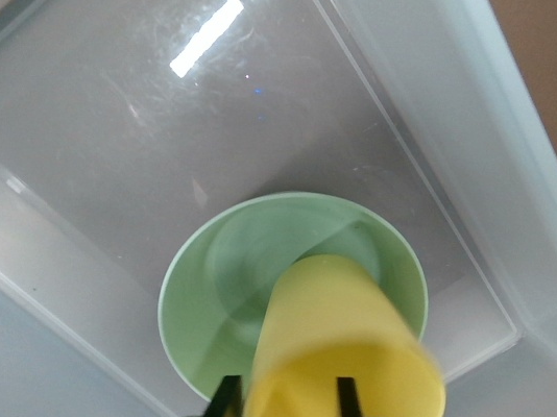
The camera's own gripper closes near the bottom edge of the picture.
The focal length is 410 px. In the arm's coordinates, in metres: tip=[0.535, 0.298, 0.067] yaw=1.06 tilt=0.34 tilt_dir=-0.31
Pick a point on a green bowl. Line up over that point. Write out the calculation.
Green bowl: pixel (228, 295)
Spot straight below the gripper: (288, 388)
Error right in the picture ≈ -0.031 m
Error up in the picture ≈ 0.009 m
Picture right, in the arm's axes = (cos(yaw), sin(yaw)) = (cos(1.06), sin(1.06)) = (0.489, 0.872)
Picture up, in the arm's axes = (-sin(yaw), cos(yaw)) = (-0.872, 0.489)
Move = error right * picture right + error up * picture up = -0.031 * (0.489, 0.872) + 0.009 * (-0.872, 0.489) = (-0.023, -0.023) m
Target = tip + move = (0.535, 0.298) + (-0.023, -0.023) = (0.512, 0.275) m
Length of the move = sqrt((-0.023)^2 + (-0.023)^2) = 0.033 m
Lined up already (within 0.02 m)? 0.033 >= 0.02, so no
